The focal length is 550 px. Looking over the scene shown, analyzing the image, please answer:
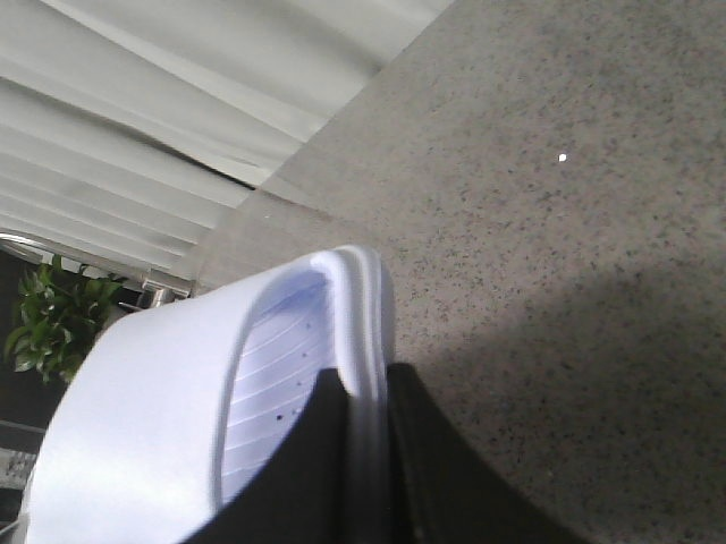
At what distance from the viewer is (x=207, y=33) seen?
0.637 m

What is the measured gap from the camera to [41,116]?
92.9cm

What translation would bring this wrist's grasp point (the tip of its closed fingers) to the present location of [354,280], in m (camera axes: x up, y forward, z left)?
(0.027, 0.016, 0.004)

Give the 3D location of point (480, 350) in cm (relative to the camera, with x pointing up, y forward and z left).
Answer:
(-5.2, 31.7, -6.5)

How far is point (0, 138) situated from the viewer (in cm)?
102.8

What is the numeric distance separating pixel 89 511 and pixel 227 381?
0.225 ft

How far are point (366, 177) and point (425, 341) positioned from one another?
9.68 inches

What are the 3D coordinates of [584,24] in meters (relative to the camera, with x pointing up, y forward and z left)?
(0.143, 0.340, -0.132)

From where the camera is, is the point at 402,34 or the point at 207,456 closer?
the point at 207,456

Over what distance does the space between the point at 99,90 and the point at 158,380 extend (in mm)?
722

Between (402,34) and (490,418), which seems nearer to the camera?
(490,418)

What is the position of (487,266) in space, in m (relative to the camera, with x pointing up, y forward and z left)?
(-0.004, 0.339, -0.073)

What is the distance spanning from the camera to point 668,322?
224mm

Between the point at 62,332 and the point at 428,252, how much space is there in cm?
163.8

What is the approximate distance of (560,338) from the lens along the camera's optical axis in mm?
269

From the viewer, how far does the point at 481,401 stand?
0.991 ft

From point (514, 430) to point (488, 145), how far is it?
0.198 m

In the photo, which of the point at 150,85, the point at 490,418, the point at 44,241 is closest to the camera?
the point at 490,418

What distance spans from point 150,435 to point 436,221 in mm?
288

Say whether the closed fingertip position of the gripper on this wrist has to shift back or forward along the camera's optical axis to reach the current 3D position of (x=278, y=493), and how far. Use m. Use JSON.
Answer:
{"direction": "back", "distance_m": 0.046}

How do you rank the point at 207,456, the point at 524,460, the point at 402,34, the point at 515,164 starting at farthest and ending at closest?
1. the point at 402,34
2. the point at 515,164
3. the point at 524,460
4. the point at 207,456

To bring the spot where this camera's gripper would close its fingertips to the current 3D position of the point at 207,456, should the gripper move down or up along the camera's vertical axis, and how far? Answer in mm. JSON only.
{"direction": "down", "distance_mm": 18}

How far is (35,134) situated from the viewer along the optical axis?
0.951m

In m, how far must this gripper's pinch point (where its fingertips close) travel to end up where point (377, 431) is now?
0.023

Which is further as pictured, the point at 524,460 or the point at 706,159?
the point at 524,460

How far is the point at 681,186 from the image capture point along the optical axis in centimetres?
24.1

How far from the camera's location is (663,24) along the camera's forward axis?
0.284m
